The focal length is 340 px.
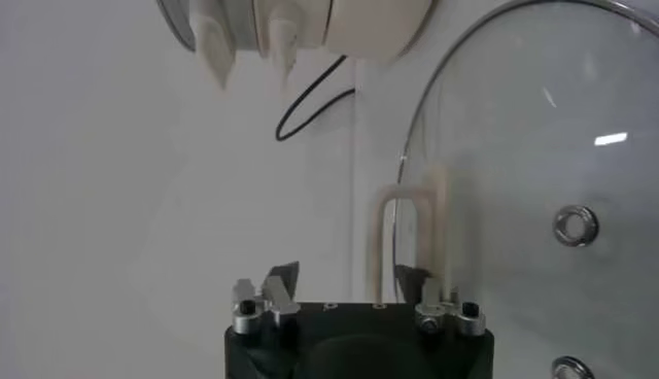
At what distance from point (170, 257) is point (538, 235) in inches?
19.60

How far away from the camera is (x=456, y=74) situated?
25.2 centimetres

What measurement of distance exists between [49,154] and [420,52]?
533mm

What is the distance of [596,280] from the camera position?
0.142 metres

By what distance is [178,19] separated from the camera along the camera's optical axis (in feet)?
0.902

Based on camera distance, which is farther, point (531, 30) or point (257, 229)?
point (257, 229)

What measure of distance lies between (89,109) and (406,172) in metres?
0.485

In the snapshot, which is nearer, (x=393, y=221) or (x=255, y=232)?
(x=393, y=221)

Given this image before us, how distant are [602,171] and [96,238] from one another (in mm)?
587

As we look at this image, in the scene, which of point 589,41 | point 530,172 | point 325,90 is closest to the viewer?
point 589,41

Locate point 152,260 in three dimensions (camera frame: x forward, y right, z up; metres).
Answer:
(0.512, -0.268, -0.098)

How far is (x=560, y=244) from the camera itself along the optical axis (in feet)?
0.526

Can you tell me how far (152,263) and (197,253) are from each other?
0.065 meters

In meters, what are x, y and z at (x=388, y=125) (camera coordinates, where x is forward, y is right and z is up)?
(0.417, 0.072, 0.086)

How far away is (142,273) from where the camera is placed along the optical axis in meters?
0.507

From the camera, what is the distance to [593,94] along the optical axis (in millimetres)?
144

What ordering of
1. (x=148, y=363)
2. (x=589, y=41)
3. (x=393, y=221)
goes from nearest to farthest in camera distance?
(x=589, y=41) < (x=393, y=221) < (x=148, y=363)

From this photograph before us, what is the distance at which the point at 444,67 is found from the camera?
0.877 feet

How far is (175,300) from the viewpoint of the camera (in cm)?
51.4

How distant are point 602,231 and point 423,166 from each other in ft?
0.572

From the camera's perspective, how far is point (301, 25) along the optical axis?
0.278m

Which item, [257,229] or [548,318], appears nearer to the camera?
[548,318]

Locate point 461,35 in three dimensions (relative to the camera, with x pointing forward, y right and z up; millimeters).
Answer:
(244, 96, 115)
